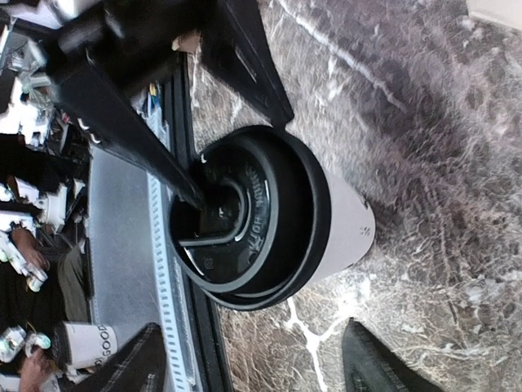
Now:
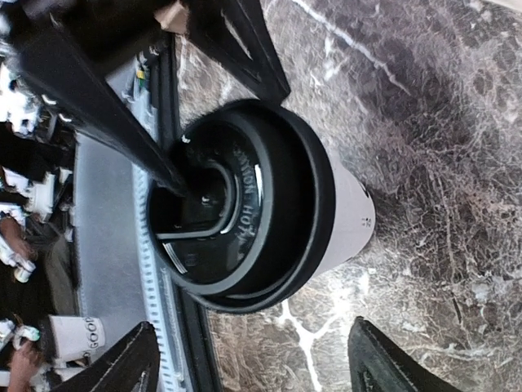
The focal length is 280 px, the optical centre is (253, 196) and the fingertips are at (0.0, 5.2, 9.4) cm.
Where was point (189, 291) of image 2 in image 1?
[206, 289]
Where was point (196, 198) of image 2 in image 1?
[213, 211]
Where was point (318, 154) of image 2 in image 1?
[316, 173]
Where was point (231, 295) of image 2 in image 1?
[241, 294]
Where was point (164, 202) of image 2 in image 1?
[184, 214]
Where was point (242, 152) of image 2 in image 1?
[253, 172]
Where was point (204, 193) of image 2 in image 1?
[220, 207]
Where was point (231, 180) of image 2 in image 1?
[244, 196]
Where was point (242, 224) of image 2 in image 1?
[254, 232]
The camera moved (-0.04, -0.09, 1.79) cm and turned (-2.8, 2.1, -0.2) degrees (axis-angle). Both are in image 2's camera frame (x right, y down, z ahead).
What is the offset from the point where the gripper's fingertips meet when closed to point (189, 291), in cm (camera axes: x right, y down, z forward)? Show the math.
Same point in image 1: (206, 289)
Lens distortion: small
Without the rotation = (206, 289) rotated by (2.8, -2.1, 0.2) degrees = (196, 274)
Disparity in y = 274 - 291 = -17 px
Pixels from centre = 274 - 196 = 78 px
Depth = (focal length * move down - pixels from centre * move ahead) / disparity = (280 * (-0.09) - 78 * 1.79) / (-17) = (-25.2 - 139.62) / (-17) = -164.82 / (-17) = 9.7 cm
Right of the camera: about -2.3 cm
Down from the camera: about 3.5 cm
Offset = (right, down, depth) - fingertips = (-2.3, 3.5, 9.7) - (0.0, 5.2, 9.4) = (-2.3, -1.7, 0.3) cm
Would the fingertips close on that exact spot? maybe
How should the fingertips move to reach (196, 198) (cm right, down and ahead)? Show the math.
Same point in image 1: (213, 211)
Lens distortion: small
Without the rotation = (213, 211) rotated by (2.8, -2.1, 0.2) degrees = (203, 197)
Disparity in x = 203 - 196 = 7 px, too small to triangulate
Estimated depth: about 10.8 cm
Right of the camera = (x - centre x) * depth / focal length = (196 - 253) * 10.8 / 280 = -2.2 cm
Down from the camera = (y - centre y) * depth / focal length = (198 - 196) * 10.8 / 280 = 0.1 cm
Offset = (right, down, depth) - fingertips = (-2.2, 0.1, 10.8) - (0.0, 5.2, 9.4) = (-2.2, -5.1, 1.4) cm
Would the fingertips close on that exact spot? no
